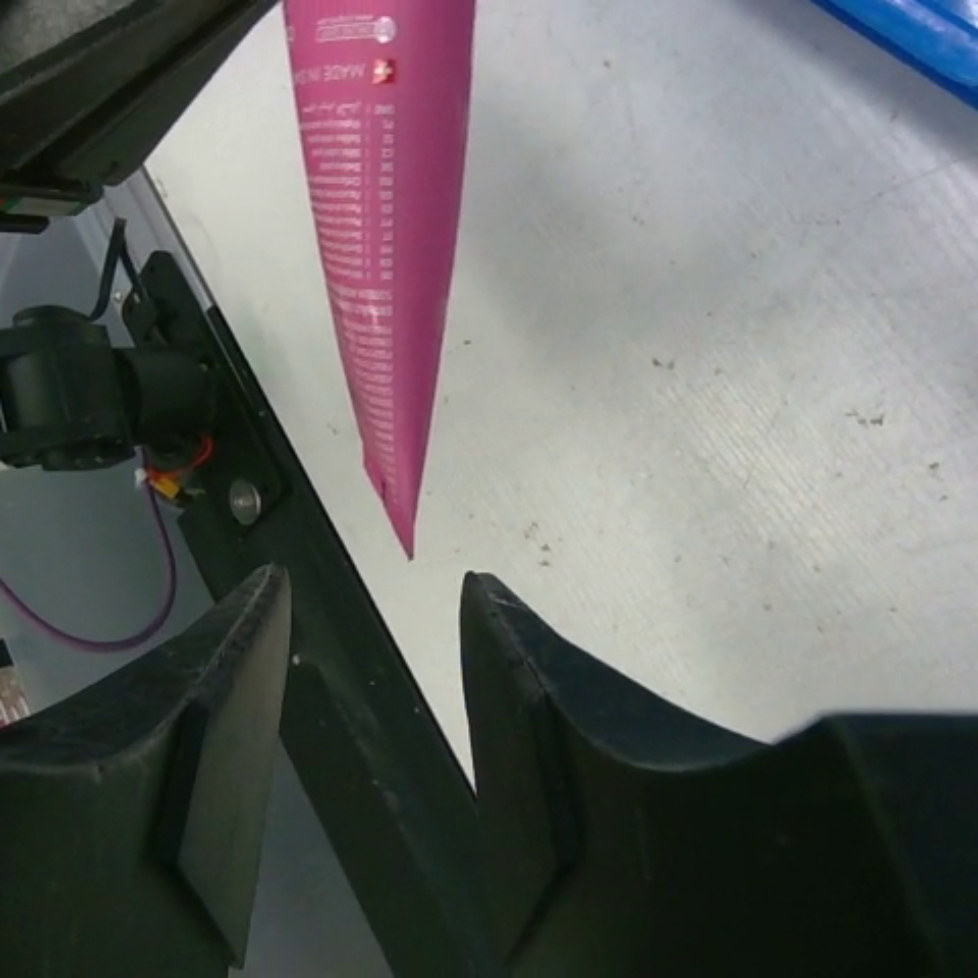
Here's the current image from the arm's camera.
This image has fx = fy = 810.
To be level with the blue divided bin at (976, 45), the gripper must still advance 4.7 inches.
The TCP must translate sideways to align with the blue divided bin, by 5.6 inches to the right.
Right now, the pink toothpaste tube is 3.4 inches from the gripper tips.
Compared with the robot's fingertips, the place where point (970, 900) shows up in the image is lower.
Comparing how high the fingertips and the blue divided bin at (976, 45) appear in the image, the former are lower.
